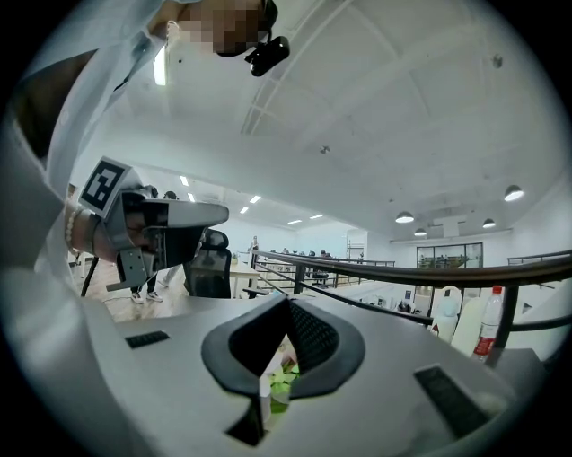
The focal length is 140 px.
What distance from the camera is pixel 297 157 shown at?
120.86 inches

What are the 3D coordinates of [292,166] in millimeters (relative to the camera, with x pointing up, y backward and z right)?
(1463, -3030, 149)

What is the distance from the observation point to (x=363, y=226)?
4359 mm

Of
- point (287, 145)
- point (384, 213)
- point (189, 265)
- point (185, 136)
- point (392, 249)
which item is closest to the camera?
point (189, 265)

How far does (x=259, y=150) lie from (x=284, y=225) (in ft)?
15.206

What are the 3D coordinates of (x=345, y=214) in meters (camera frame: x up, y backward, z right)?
(0.432, -3.900, 1.792)

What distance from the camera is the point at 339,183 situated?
3.690m

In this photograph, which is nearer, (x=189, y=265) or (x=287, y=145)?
(x=189, y=265)

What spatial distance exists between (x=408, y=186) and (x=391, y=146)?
192.0 cm

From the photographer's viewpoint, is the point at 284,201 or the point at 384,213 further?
the point at 384,213

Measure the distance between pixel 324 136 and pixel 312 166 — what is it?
83.0 centimetres

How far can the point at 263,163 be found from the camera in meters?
2.743

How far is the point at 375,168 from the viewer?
3.159m

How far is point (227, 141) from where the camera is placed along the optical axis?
2391mm

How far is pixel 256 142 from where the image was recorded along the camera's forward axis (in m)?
2.636

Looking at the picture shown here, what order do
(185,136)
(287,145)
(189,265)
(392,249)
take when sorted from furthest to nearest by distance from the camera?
(392,249)
(287,145)
(185,136)
(189,265)

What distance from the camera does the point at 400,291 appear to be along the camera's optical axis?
5274 millimetres

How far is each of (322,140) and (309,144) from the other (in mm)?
328

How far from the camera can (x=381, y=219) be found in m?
4.891

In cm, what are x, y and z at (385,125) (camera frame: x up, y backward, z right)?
(203.1, -191.5, 197.0)

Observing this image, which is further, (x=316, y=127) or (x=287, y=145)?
(x=287, y=145)

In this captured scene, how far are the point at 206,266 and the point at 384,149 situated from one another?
155.24 inches

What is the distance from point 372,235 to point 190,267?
20.526ft
